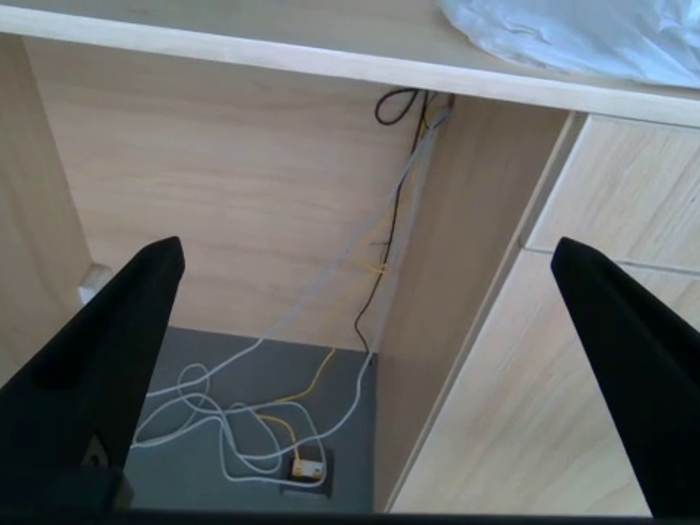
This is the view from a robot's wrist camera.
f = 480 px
In the real scene, pixel x=236, y=344 and pixel x=362, y=428 are separated by 387 mm, point to point.
Seen from the camera, the grey floor @ x=235, y=365 lies further off than the shopping bag @ x=629, y=37 by about 901 mm.
Pixel x=362, y=428 lies at roughly 1159 mm from the camera.
Pixel x=391, y=312 lies at roughly 1151 mm from the camera.
Of pixel x=432, y=463 and pixel x=320, y=423, nearest the camera position is pixel x=432, y=463.
The distance between the lens and pixel x=500, y=245 is 494 mm.
